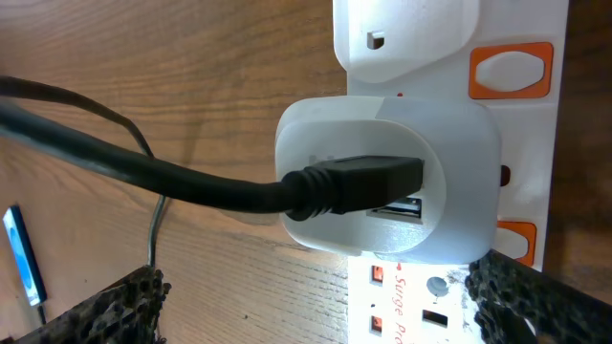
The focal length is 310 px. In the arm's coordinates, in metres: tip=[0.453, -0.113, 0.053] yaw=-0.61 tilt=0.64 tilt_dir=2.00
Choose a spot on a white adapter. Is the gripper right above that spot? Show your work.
White adapter: at (432, 228)
Spot straight below the gripper: (376, 230)
Gap right in the picture ≈ 0.036 m
Gap up in the picture ≈ 0.023 m
Picture right, in the arm's axes = (cos(yaw), sin(yaw)) = (cos(-0.61), sin(-0.61)) = (0.820, -0.573)
Picture up, in the arm's axes = (-sin(yaw), cos(yaw)) = (0.573, 0.820)
Move = gap right × picture right + gap up × picture up = 0.036 × (0.820, -0.573) + 0.023 × (0.573, 0.820) = (0.043, -0.002) m
Target = tip + move = (0.453, -0.113) + (0.043, -0.002) = (0.496, -0.115) m
Length of the move = √(0.043² + (-0.002)²) = 0.043 m
Lined up (within 0.02 m)? 0.043 ≥ 0.02, so no
